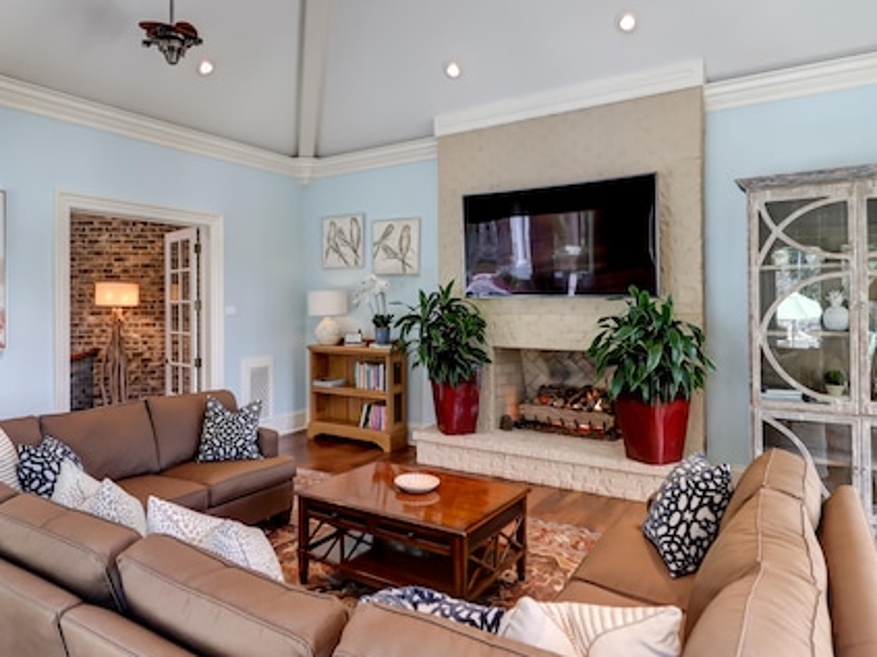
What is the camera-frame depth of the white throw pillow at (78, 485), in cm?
220.3
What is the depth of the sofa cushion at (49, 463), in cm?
285.6
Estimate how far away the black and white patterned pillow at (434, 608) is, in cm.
129.7
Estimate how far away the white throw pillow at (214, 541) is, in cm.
168.7
